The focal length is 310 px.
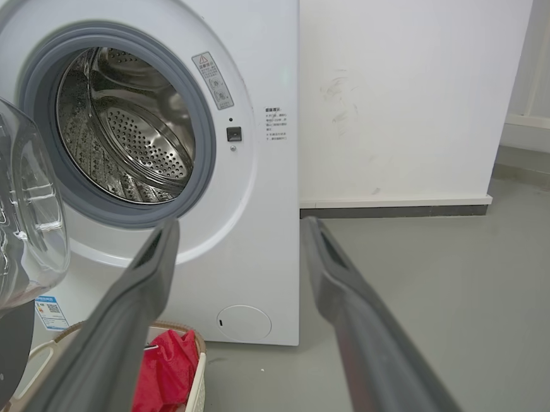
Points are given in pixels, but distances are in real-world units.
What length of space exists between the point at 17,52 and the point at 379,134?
0.956 m

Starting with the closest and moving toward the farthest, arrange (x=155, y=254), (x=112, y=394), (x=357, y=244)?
1. (x=112, y=394)
2. (x=155, y=254)
3. (x=357, y=244)

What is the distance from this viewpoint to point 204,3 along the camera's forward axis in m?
0.382

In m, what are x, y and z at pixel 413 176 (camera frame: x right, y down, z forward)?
(0.460, -0.100, 1.114)

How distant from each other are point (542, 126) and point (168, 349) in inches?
64.62

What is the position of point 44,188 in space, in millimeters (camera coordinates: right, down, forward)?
(-304, -24, 375)

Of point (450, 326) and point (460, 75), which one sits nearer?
point (450, 326)

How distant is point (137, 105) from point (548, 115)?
1.568 metres

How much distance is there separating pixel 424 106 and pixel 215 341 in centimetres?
90.3

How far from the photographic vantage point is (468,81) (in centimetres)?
96.5

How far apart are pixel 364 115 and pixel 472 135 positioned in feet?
1.114

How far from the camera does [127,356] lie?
0.069 metres

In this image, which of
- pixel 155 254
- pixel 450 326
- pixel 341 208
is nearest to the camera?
pixel 155 254

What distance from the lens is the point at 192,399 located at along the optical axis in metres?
0.431

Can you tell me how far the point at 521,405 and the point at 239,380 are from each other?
51.2cm

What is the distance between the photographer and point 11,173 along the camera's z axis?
33.3cm

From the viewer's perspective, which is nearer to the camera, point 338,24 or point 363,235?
point 338,24

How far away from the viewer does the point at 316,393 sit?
60.4 cm

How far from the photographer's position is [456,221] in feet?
3.752

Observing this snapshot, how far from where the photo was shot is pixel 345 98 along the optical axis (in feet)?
3.287

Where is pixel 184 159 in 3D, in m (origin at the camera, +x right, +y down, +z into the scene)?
(-0.258, -0.132, 0.867)

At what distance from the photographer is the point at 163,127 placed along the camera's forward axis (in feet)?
2.731

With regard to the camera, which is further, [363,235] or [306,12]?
[363,235]
